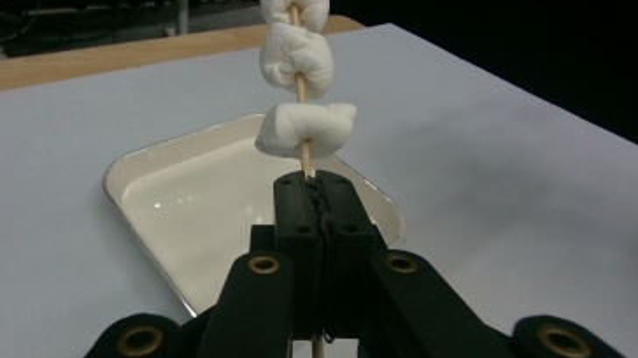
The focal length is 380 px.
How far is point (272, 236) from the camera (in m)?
0.088
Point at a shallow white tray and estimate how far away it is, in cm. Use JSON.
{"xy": [190, 186], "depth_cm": 26.0}
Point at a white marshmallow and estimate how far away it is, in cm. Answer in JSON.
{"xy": [295, 50], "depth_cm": 11.4}
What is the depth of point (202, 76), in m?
0.375
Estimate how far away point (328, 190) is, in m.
0.094
